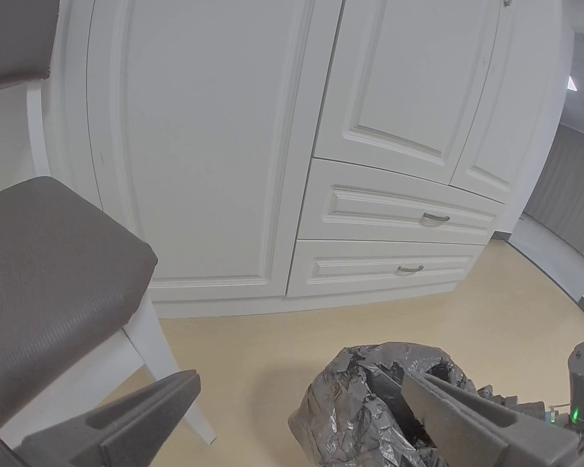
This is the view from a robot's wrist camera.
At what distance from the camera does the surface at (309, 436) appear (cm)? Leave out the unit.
21.3
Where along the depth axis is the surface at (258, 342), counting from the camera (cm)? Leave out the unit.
53.8
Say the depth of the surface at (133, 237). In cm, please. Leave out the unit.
13.4
